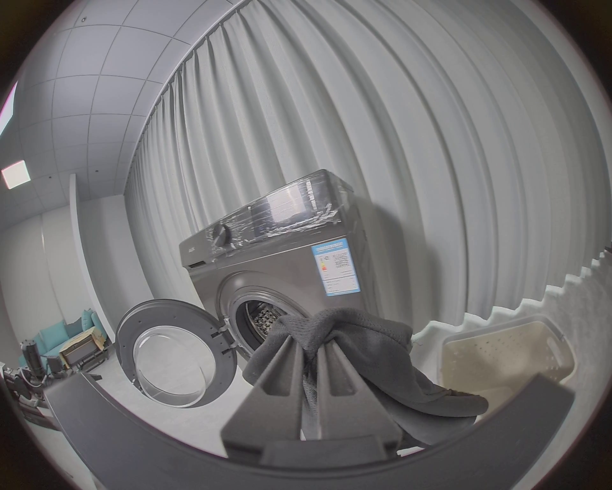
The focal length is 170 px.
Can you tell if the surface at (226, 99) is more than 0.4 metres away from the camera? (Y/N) Y.
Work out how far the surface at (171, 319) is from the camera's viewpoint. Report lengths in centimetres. The depth is 42.1 centimetres.
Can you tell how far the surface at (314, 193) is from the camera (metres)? I'd estimate 0.293 metres.
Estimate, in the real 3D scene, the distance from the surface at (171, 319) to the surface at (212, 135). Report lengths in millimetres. It comes to 1242 millimetres.
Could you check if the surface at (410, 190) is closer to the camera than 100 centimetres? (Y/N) Y.
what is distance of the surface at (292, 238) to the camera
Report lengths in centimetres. Maybe 33.0 centimetres.
